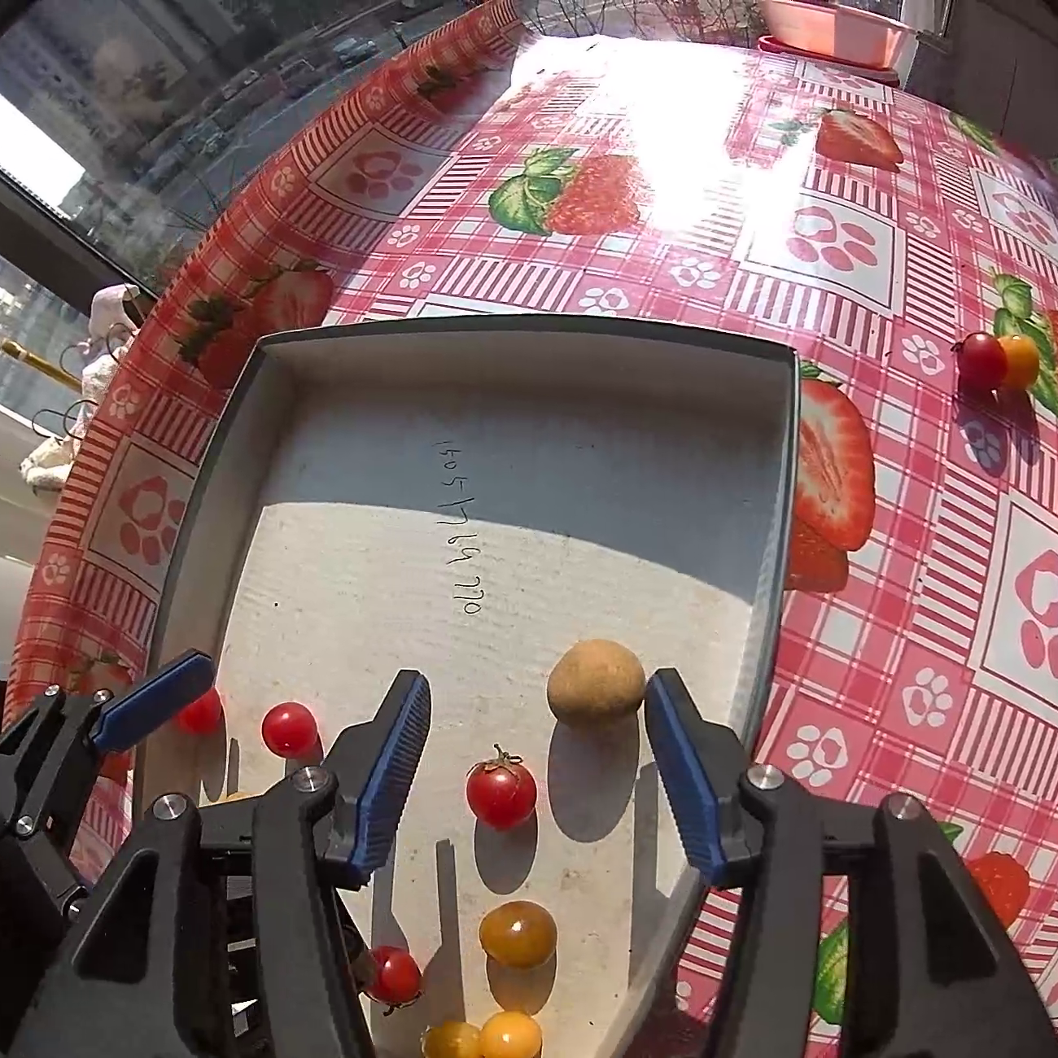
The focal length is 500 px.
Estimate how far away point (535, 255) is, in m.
0.194
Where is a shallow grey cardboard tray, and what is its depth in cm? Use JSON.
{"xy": [222, 488], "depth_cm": 18.1}
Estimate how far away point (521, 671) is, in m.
0.147
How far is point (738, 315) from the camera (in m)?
0.160
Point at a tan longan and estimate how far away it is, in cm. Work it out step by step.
Location: (596, 680)
Edge pixels: (594, 639), (598, 722)
Size in pixels = √((598 - 594)² + (722 - 639)²) = 83 px
Actual size ≈ 2.1 cm
Distance from the camera = focal length × actual size / size in pixels = 500 × 2.1 / 83 = 12.7 cm
